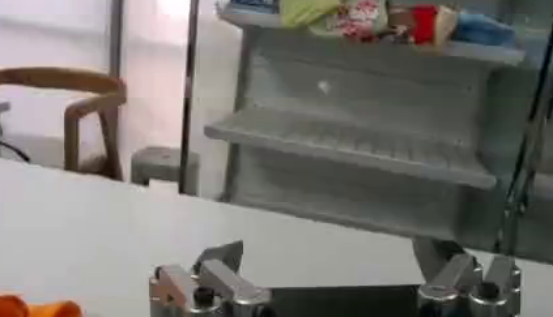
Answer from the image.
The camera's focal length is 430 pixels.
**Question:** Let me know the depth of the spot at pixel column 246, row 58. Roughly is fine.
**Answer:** 5 ft.

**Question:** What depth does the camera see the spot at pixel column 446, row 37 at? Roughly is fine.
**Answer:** 4 ft.

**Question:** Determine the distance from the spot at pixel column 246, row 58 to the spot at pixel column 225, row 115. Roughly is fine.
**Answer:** 1 ft.

